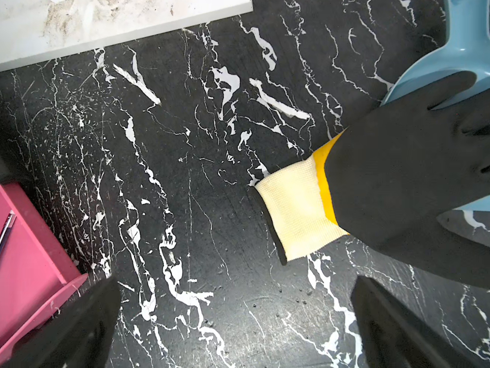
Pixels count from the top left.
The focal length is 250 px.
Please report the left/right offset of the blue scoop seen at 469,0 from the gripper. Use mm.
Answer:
193 mm right
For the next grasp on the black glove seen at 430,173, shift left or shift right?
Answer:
right
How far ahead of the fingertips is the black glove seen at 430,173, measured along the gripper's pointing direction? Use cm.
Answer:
roughly 11 cm
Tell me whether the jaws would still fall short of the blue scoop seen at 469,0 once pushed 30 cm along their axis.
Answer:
no
